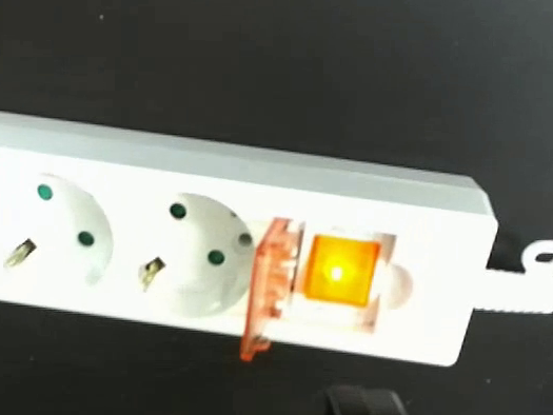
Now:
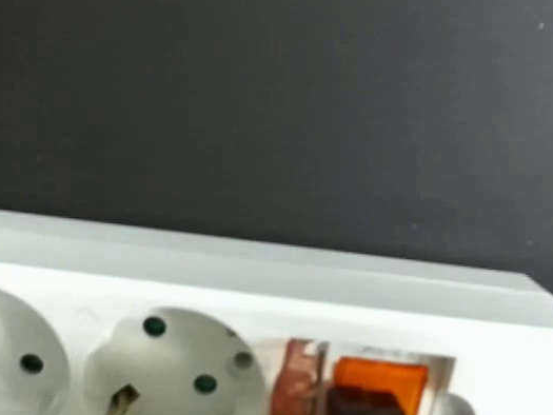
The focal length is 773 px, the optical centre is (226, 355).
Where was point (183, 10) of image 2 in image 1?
[180, 45]
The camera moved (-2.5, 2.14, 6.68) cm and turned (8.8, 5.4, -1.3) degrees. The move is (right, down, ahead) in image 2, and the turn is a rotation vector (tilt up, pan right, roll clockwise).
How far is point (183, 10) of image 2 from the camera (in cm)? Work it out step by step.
Same point in image 1: (180, 45)
Lens distortion: small
Without the rotation = (180, 45) rotated by (-8.8, -5.4, 1.3) degrees = (116, 172)
Disparity in y = 172 - 10 = 162 px
Pixels from centre = 172 - 355 = -183 px
Depth = (focal length * move down - pixels from centre * move ahead) / disparity = (773 * 2.14 - (-183) * 6.68) / 162 = (1654.22 - (-1222.44)) / 162 = 2876.66 / 162 = 17.8 cm
